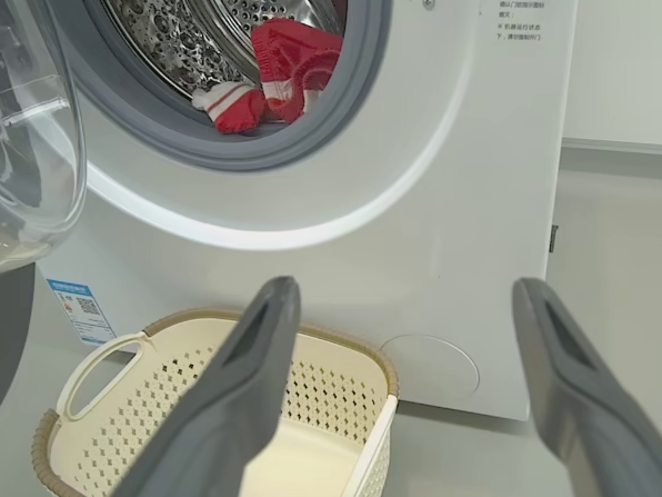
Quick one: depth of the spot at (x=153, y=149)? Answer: I'd say 503 mm.
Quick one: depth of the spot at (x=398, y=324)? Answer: I'd say 502 mm.
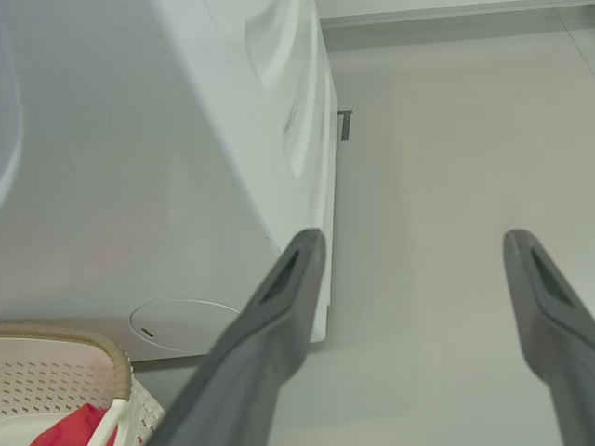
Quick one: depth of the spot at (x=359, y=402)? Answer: I'd say 420 mm.
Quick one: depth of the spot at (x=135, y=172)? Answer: I'd say 282 mm.
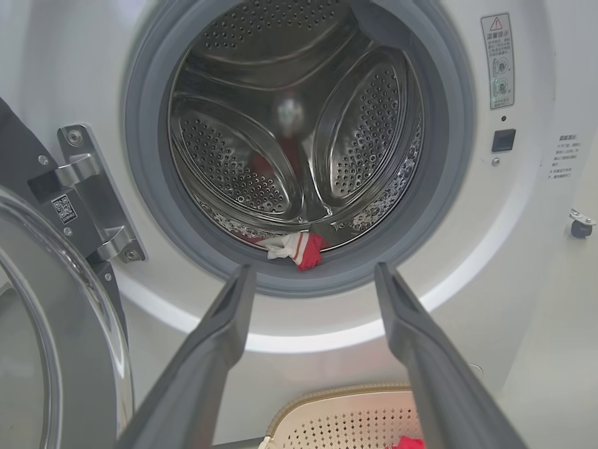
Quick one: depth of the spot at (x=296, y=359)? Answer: I'd say 369 mm.
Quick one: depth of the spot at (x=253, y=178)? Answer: I'd say 603 mm.
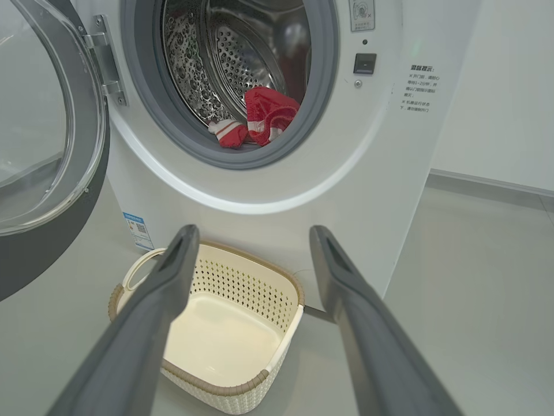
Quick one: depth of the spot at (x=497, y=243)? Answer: I'd say 748 mm.
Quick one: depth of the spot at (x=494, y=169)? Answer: I'd say 851 mm.
